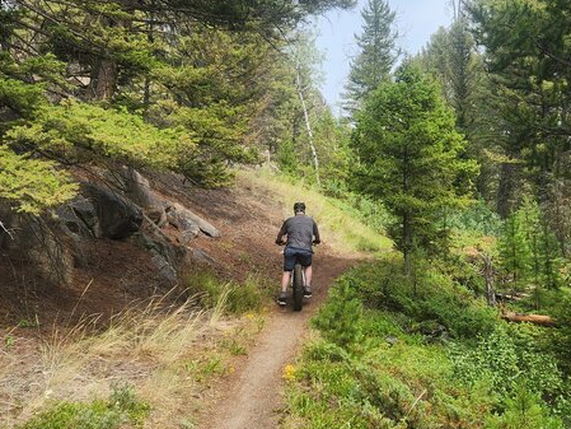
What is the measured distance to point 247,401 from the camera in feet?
22.4

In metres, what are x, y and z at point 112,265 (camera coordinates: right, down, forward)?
(-3.38, 0.99, 10.15)

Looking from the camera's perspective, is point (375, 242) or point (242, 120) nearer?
point (242, 120)

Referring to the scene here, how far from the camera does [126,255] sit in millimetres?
10697

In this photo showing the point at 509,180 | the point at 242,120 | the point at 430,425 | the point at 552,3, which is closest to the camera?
the point at 430,425

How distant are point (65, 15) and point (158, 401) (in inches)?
268

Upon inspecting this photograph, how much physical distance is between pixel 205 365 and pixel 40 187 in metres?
3.43

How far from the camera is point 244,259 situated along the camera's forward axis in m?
14.1

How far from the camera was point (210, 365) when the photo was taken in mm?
7503

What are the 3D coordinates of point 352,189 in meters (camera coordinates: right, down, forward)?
(1.85, -0.69, 13.11)

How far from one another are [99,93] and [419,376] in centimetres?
894

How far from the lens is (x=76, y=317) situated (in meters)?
8.06

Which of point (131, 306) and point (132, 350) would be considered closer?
point (132, 350)

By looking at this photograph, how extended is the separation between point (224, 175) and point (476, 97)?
960 inches

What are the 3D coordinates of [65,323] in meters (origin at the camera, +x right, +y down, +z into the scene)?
(-3.24, 1.62, 7.73)

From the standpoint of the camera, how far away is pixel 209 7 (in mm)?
11606

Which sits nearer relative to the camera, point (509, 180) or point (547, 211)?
point (547, 211)

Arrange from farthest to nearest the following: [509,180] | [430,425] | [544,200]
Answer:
[509,180], [544,200], [430,425]

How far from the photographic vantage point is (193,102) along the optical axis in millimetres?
9993

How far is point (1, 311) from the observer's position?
7463 millimetres

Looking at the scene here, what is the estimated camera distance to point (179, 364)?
7409mm

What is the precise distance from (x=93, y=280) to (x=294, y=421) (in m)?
5.06

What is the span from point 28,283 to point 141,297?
1.91 metres
